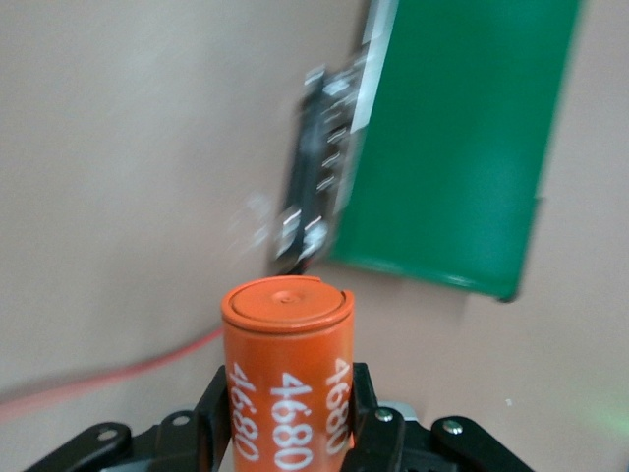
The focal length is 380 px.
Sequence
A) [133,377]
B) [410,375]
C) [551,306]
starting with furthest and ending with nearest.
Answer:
[551,306] → [410,375] → [133,377]

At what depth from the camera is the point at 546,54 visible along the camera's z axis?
26.6cm

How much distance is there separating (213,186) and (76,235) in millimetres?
91

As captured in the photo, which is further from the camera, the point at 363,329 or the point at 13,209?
the point at 363,329

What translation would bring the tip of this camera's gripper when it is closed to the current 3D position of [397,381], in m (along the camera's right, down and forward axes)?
(0.079, 0.059, 0.162)

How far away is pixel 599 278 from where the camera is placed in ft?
1.330

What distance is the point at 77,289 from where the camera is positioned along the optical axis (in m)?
0.241

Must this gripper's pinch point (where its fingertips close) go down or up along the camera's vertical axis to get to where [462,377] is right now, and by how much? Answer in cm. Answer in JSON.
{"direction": "down", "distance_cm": 6.4}

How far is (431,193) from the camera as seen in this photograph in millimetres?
246

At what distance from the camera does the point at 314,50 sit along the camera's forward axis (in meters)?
0.283

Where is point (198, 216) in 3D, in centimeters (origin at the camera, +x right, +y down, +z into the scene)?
(-8.3, -1.6, 26.3)

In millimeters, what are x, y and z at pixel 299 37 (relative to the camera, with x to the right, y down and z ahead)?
(-13, -149, 279)

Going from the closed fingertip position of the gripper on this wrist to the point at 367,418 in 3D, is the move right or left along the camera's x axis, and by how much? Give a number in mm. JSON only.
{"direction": "right", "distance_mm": 25}

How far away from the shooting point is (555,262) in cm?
38.2

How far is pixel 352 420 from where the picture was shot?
5.29 inches

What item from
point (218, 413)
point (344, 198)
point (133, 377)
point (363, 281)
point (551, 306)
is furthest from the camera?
point (551, 306)

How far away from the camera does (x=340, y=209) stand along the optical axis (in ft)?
0.738

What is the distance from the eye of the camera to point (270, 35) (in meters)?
0.272

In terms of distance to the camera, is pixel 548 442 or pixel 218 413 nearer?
pixel 218 413

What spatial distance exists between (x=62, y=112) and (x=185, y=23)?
98mm

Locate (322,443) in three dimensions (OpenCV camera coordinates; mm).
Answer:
(2, 66, 123)

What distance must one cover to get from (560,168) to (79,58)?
1.369 feet

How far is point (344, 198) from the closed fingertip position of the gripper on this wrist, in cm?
11.0

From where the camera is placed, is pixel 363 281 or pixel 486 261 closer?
pixel 486 261

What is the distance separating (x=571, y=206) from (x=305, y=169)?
0.309 meters

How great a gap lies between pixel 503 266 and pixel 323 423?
0.200m

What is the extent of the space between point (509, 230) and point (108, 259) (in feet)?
0.894
